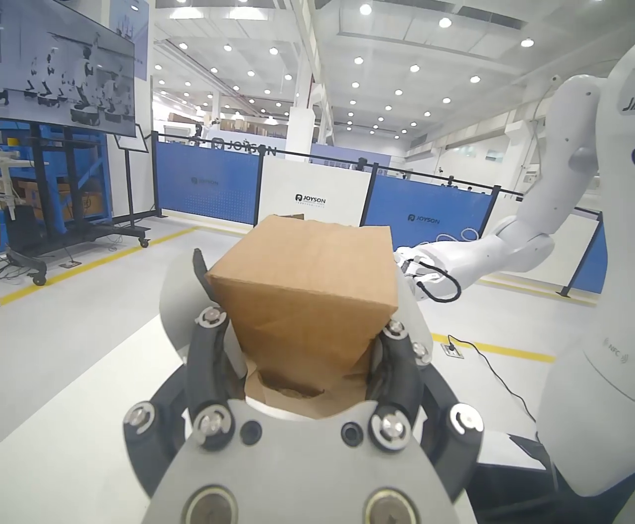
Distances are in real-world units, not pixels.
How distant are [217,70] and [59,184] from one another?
4.370m

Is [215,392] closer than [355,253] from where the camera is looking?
Yes

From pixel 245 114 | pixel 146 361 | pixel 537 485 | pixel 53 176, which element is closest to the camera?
pixel 146 361

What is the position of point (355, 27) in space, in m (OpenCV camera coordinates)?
(0.991, -4.566, 4.243)

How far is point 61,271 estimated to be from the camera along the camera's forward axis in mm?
1719

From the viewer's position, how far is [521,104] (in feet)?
13.954

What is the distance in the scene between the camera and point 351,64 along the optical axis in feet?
15.983

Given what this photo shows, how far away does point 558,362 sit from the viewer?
35.3cm

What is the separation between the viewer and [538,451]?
600 millimetres

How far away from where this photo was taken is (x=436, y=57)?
14.324 ft

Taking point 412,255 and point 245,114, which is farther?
point 245,114

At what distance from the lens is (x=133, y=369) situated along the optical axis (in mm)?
384

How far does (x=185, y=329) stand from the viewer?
8.9 centimetres

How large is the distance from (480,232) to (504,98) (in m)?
3.845

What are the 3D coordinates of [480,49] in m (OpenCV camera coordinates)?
(3.296, -4.031, 3.993)

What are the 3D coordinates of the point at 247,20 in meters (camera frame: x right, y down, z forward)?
(-0.882, -3.891, 3.500)

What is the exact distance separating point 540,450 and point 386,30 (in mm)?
6178

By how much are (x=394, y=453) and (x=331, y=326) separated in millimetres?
47

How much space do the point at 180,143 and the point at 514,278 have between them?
497.4cm

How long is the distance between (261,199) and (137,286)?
6.460 ft

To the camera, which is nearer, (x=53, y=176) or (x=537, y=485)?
(x=537, y=485)

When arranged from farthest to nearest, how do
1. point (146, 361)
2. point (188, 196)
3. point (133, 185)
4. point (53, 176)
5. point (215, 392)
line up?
point (188, 196) → point (133, 185) → point (53, 176) → point (146, 361) → point (215, 392)

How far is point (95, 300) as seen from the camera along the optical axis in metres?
1.482
